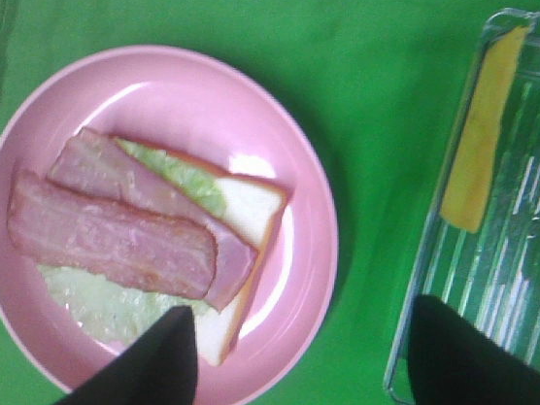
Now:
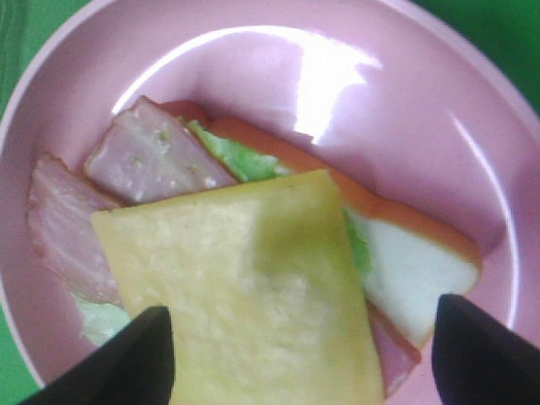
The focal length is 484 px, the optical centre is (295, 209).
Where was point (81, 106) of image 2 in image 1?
[42, 144]
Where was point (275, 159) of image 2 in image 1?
[164, 152]
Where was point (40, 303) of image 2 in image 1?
[15, 281]
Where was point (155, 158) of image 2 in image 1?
[93, 162]
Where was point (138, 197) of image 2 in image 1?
[83, 187]
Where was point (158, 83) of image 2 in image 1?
[91, 125]
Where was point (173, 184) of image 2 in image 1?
[105, 175]
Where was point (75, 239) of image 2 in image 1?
[42, 224]
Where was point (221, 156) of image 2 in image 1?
[133, 153]
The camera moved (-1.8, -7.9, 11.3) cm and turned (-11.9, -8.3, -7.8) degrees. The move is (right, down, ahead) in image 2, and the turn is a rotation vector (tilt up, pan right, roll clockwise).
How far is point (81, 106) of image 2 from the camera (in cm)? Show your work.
Same point in image 1: (42, 144)
Lens distortion: small
With the camera's turn undone = (42, 144) rotated by (11.9, 8.3, 7.8) degrees = (132, 15)
Parallax in y = 15 − 106 = -91 px
Pixels from centre = 15 − 209 = -194 px
Depth = (focal length × move down − pixels from centre × move ahead) / parallax = (484 × (-7.9) − (-194) × 11.3) / (-91) = (-3823.6 − (-2192.2)) / (-91) = -1631.4 / (-91) = 17.9 cm
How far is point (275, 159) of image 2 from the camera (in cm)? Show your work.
Same point in image 1: (164, 152)
Lens distortion: small
With the camera's turn undone = (164, 152) rotated by (11.9, 8.3, 7.8) degrees = (248, 36)
Parallax in y = 36 − 159 = -123 px
Pixels from centre = 36 − 209 = -173 px
Depth = (focal length × move down − pixels from centre × move ahead) / parallax = (484 × (-7.9) − (-173) × 11.3) / (-123) = (-3823.6 − (-1954.9)) / (-123) = -1868.7 / (-123) = 15.2 cm
